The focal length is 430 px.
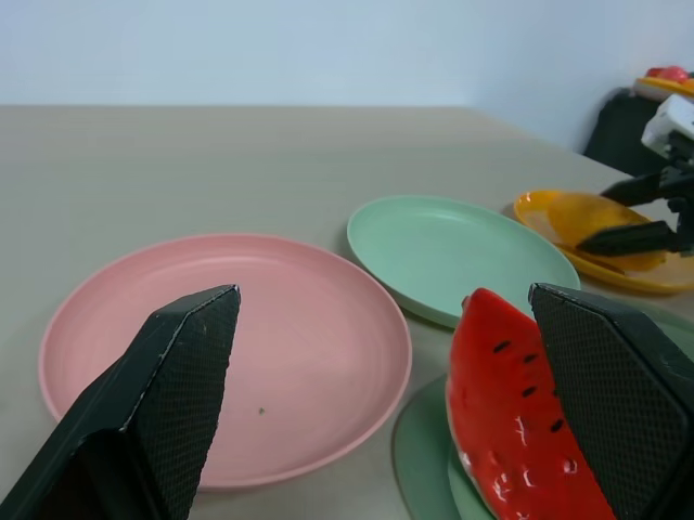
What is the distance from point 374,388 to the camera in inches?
9.25

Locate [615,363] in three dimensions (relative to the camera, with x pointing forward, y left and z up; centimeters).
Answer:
(7.1, -4.5, -1.7)

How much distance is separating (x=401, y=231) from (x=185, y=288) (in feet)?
0.651

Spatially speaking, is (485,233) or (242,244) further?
(485,233)

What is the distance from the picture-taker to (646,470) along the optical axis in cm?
6.4

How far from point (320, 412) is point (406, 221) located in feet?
0.770

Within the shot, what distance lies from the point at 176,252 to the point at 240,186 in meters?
0.152

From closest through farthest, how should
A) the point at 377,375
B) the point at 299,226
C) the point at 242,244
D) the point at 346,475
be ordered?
the point at 346,475
the point at 377,375
the point at 242,244
the point at 299,226

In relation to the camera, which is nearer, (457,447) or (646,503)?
(646,503)

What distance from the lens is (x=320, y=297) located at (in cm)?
29.7

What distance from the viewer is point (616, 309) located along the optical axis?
78 mm

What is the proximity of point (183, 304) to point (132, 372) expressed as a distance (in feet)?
0.066

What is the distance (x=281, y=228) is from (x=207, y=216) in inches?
2.58

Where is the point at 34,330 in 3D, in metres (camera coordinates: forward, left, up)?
(0.241, 0.179, -0.039)

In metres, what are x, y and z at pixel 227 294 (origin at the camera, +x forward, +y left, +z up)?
(0.095, 0.027, -0.007)

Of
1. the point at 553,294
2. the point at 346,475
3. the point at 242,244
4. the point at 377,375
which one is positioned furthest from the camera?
the point at 242,244

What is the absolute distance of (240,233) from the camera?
1.170ft

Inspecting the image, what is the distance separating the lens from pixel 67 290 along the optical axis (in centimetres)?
27.2

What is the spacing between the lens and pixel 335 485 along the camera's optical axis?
0.195 meters

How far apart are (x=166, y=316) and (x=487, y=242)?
0.370 metres

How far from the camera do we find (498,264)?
375mm

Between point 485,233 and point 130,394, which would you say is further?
point 485,233

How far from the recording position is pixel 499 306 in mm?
190
